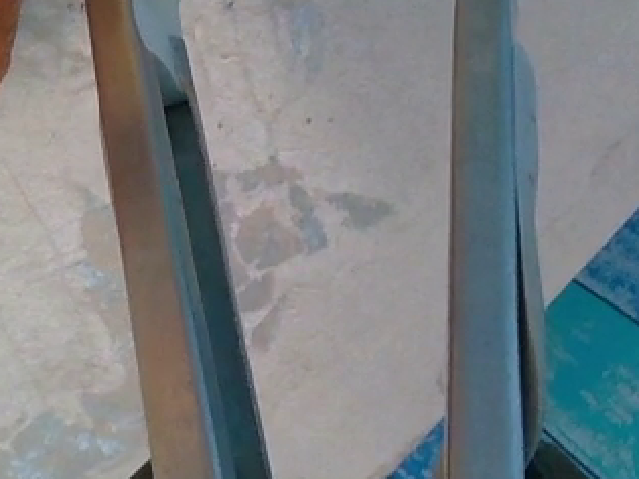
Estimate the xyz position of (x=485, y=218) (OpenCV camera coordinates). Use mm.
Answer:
(18, -2, 84)

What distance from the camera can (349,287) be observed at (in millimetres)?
305

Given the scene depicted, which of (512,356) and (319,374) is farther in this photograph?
(319,374)

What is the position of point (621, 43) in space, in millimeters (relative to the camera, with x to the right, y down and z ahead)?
(126, -82, 324)

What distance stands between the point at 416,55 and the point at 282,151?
0.184ft

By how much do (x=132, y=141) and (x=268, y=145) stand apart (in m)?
0.158

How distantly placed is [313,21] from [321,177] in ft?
0.183

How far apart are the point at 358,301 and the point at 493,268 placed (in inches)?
9.13

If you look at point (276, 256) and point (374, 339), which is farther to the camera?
point (374, 339)

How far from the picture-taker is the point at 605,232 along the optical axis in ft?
1.316

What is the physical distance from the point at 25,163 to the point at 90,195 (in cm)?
2.1

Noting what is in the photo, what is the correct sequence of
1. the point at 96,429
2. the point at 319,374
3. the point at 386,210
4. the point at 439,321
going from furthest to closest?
the point at 439,321
the point at 319,374
the point at 386,210
the point at 96,429

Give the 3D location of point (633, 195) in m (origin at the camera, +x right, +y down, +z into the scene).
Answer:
(0.159, -0.022, 0.398)

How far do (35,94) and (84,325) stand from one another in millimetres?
77

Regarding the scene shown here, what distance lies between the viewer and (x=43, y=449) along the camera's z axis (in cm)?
26.0

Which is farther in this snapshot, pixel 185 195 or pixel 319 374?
pixel 319 374

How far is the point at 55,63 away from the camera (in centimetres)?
19.5

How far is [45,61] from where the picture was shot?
0.193 m

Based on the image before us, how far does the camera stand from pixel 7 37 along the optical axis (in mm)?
141

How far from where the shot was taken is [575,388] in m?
0.442

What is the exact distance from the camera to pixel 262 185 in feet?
0.832

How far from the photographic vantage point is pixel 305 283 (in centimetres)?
28.9

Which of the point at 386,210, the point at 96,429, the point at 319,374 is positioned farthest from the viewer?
the point at 319,374
